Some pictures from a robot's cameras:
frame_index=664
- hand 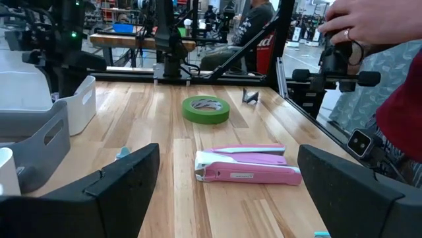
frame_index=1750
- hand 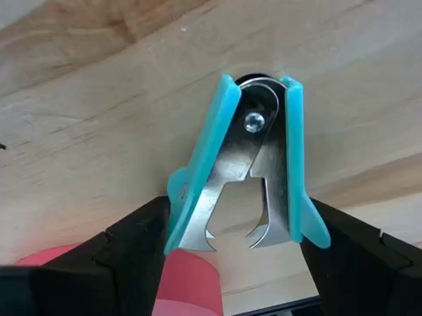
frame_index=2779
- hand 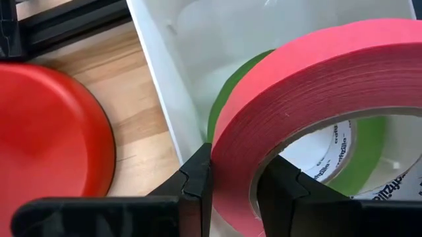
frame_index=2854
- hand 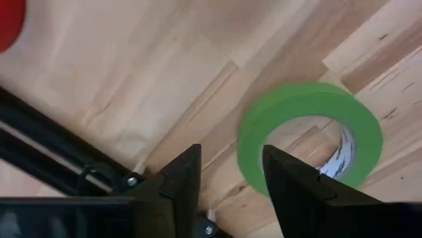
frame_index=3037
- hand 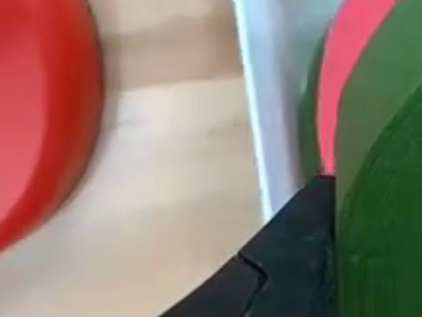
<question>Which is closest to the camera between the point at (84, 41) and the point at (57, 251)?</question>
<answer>The point at (84, 41)</answer>
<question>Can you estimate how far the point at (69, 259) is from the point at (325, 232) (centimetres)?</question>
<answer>Around 19.2 cm</answer>
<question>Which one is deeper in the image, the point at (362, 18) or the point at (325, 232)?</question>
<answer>The point at (362, 18)</answer>
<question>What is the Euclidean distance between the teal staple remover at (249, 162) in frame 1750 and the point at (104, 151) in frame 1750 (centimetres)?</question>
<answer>Around 4.4 cm</answer>
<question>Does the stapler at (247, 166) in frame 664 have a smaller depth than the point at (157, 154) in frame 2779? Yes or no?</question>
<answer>No</answer>
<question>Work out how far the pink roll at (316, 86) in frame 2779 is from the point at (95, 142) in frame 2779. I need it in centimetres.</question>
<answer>Around 15.9 cm</answer>
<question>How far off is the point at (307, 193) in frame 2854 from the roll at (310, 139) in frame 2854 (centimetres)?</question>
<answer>Around 16.6 cm</answer>
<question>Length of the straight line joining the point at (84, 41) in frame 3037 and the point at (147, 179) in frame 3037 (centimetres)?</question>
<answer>Around 5.5 cm</answer>
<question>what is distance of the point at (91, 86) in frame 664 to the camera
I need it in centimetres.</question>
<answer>Around 44.9 cm</answer>
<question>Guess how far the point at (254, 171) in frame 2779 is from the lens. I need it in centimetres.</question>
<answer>Around 8.2 cm</answer>
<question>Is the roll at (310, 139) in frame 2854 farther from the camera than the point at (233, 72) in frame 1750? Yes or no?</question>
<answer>Yes</answer>
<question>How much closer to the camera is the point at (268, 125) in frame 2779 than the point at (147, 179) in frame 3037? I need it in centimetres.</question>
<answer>17.0 cm</answer>
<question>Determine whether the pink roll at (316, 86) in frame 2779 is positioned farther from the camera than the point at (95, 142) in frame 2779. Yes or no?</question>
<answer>No</answer>
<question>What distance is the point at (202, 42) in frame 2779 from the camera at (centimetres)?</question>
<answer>Around 17.0 cm</answer>
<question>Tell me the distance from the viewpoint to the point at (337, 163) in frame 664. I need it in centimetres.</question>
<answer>Around 8.3 cm</answer>
